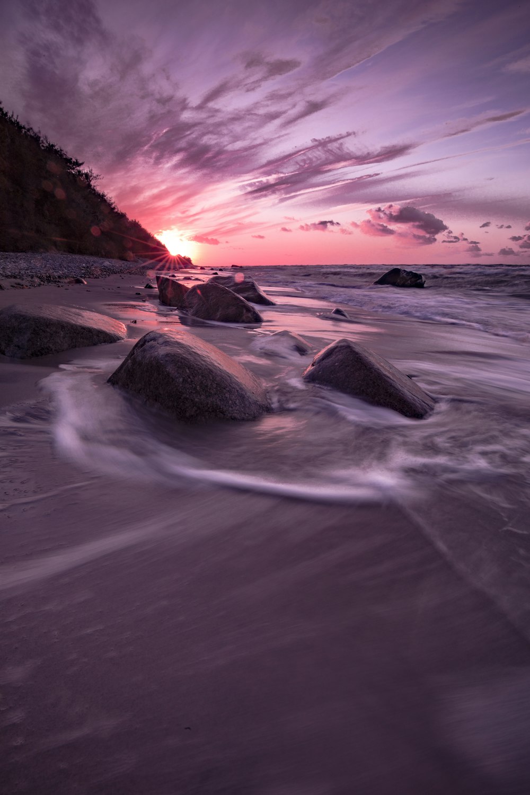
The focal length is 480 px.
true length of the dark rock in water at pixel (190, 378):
0.85 m
